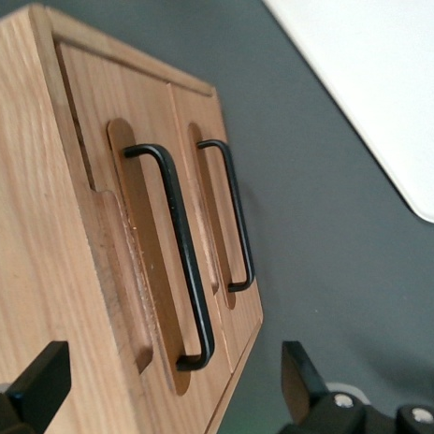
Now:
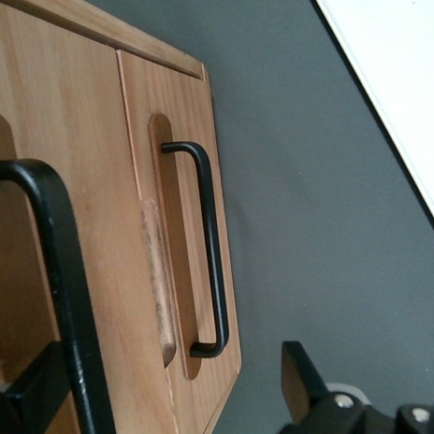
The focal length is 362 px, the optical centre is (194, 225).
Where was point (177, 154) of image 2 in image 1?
[206, 150]
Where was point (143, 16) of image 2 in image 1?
[163, 55]
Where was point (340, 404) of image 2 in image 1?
on the gripper
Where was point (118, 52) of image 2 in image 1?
[168, 85]
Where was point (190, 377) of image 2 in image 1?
[230, 307]
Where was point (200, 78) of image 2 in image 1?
[212, 96]
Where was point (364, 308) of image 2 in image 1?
[352, 256]
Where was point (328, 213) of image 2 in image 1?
[317, 187]
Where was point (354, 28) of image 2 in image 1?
[320, 52]
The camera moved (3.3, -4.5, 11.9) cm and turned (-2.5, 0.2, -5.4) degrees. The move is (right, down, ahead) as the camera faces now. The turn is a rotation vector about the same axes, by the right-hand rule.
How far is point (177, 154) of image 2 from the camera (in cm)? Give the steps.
Match in image 1: (206, 150)
Lens distortion: small
Without the rotation = (206, 150) rotated by (2.5, -0.2, 5.4) degrees = (213, 135)
Parallax in x = 213 − 177 = 36 px
Pixels from centre = 213 − 194 = 19 px
Depth = (focal length × move right − pixels from centre × move ahead) / parallax = (362 × 3.3 − 19 × 11.9) / 36 = (1194.6 − 226.1) / 36 = 968.5 / 36 = 26.9 cm
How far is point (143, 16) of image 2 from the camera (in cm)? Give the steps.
Match in image 1: (163, 55)
Lens distortion: small
Without the rotation = (163, 55) rotated by (2.5, -0.2, 5.4) degrees = (178, 33)
Parallax in x = 178 − 143 = 35 px
Pixels from centre = 178 − 194 = -16 px
Depth = (focal length × move right − pixels from centre × move ahead) / parallax = (362 × 3.3 − (-16) × 11.9) / 35 = (1194.6 − (-190.4)) / 35 = 1385 / 35 = 39.6 cm
